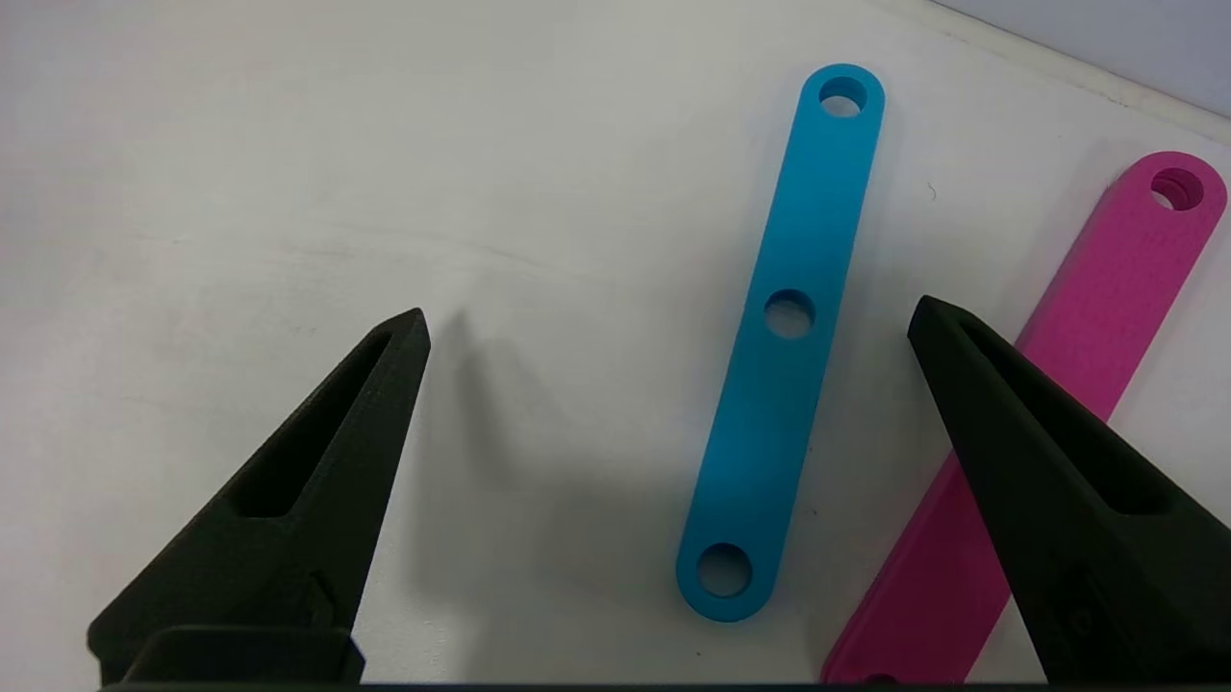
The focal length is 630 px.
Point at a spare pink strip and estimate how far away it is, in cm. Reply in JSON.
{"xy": [1096, 327], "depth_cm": 11.8}
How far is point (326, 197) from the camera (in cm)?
15.0
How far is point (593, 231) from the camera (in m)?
0.140
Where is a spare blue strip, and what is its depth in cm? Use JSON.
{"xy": [785, 357], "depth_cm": 12.1}
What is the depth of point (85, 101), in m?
0.167
